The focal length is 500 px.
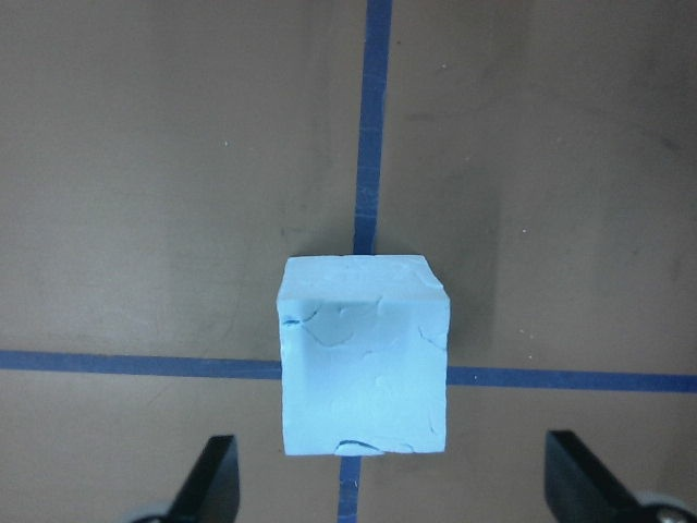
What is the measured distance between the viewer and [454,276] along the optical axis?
23.0 centimetres

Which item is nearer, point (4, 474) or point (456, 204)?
point (456, 204)

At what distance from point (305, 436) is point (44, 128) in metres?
0.16

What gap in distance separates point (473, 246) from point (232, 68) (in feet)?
0.42

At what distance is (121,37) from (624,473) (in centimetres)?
31.4

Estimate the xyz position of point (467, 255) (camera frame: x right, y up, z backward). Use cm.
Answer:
(5.1, 0.1, -22.7)

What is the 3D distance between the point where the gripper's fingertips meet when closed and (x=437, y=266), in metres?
0.09

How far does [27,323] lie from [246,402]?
10.6 centimetres

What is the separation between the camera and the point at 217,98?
205 mm

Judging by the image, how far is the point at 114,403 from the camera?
24.2 centimetres

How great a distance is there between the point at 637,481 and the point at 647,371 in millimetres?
65

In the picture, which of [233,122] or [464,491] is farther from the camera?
[464,491]

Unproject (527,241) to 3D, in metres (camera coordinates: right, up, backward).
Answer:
(0.077, 0.008, -0.226)

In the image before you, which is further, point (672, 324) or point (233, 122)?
point (672, 324)

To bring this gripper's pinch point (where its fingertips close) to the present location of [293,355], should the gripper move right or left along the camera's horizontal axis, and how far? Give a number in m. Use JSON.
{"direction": "left", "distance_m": 0.032}

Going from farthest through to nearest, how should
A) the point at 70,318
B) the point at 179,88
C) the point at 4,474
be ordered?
the point at 4,474 > the point at 70,318 > the point at 179,88

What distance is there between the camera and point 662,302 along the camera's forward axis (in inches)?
9.30

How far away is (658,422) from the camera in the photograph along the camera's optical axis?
0.25 metres

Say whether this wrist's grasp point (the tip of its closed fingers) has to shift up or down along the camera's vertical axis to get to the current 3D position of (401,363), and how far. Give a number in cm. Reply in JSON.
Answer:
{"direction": "up", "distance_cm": 2.3}

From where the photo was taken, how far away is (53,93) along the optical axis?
20.3 centimetres

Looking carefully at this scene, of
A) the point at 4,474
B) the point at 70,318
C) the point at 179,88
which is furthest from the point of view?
the point at 4,474

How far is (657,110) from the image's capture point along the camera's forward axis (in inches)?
8.34

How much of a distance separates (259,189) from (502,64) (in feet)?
0.37

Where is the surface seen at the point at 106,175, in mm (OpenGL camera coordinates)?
(-105, 35, -212)

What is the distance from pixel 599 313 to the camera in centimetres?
23.7

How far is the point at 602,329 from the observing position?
239 mm

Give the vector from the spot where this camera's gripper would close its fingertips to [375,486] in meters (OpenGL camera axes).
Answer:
(0.000, -0.058, -0.101)
